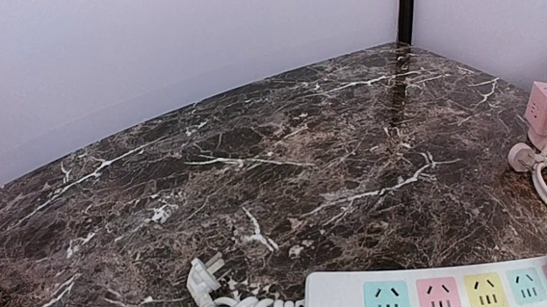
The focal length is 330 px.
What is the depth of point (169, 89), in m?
0.58
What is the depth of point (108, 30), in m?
0.46
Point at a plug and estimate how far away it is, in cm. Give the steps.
Pixel: (201, 283)
Endpoints: (188, 277), (218, 282)
Size in the image = √((218 - 188)² + (282 - 277)²) = 30 px
Real size ≈ 2.6 cm
Distance from the camera = focal length × real size / size in the image = 330 × 2.6 / 30 = 28.6 cm
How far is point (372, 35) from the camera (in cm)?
77.7
